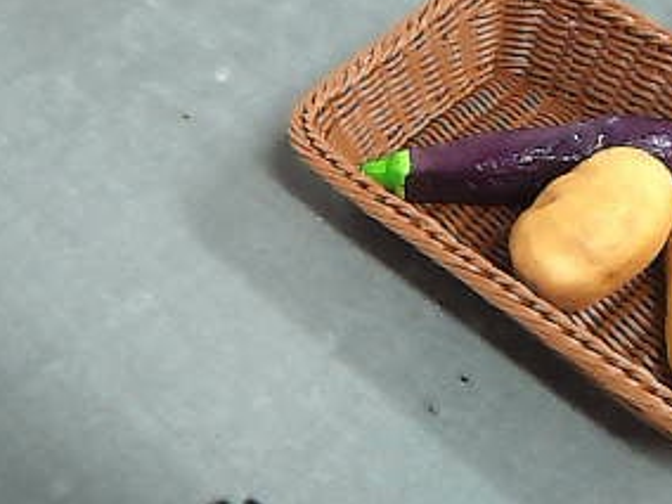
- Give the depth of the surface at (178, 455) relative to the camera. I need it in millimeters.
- 519 millimeters
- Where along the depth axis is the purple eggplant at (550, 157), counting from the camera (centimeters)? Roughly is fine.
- 57 centimeters
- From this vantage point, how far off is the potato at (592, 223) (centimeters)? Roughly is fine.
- 52 centimeters
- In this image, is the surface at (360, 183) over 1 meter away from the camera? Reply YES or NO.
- NO
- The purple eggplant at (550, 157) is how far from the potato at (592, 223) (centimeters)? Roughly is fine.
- 6 centimeters
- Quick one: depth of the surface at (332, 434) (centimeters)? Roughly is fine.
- 52 centimeters
